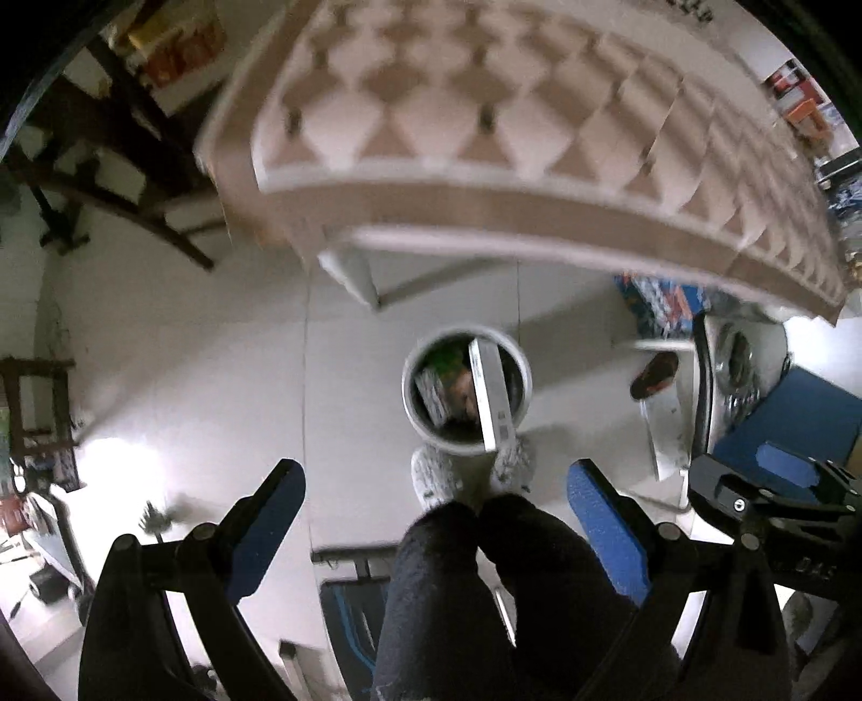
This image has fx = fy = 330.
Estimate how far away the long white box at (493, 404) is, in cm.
64.2
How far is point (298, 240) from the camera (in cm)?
22.9
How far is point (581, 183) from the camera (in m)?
0.17
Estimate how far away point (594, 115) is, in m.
0.16
